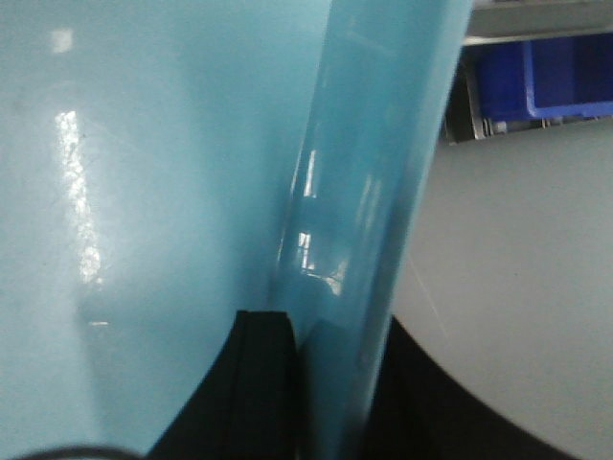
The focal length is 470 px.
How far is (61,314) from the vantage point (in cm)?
16.6

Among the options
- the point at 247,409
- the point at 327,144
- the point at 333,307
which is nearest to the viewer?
the point at 247,409

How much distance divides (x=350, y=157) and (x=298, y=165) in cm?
4.7

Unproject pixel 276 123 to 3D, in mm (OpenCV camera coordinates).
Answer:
(-10, -30, 157)

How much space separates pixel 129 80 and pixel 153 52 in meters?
0.012

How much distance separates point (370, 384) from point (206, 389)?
0.027 m

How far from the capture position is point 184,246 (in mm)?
160

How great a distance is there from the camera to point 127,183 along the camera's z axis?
0.508 ft

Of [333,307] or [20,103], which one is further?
[20,103]

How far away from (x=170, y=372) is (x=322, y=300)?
0.309ft

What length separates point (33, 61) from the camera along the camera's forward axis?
151mm

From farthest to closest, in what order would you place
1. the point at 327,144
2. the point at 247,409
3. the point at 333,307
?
the point at 327,144
the point at 333,307
the point at 247,409

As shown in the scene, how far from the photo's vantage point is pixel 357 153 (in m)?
0.109

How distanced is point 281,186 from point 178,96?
0.044 m

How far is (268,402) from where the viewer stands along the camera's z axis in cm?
7.5

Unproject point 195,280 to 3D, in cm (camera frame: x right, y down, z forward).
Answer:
(-3.8, 2.3, 16.3)

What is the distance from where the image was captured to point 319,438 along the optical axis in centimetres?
8.2

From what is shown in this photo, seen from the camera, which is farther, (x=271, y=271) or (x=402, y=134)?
(x=271, y=271)

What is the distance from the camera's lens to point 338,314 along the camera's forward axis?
3.54 inches

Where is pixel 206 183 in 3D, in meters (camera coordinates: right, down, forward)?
(-0.032, -0.010, 0.155)

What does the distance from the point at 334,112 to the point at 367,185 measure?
4.0 cm

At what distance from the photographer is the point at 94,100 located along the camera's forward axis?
153 millimetres

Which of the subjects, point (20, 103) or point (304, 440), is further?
point (20, 103)
